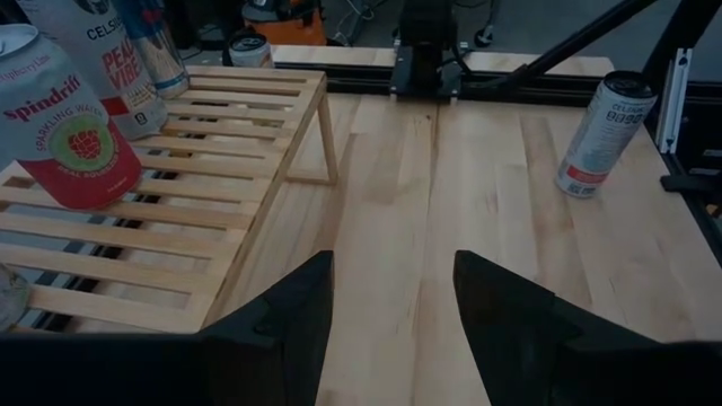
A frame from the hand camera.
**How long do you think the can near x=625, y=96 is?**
It's 15.9 centimetres long.

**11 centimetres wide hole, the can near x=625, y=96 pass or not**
yes

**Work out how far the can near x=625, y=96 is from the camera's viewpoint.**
The camera is 37.7 centimetres from the can near x=625, y=96.

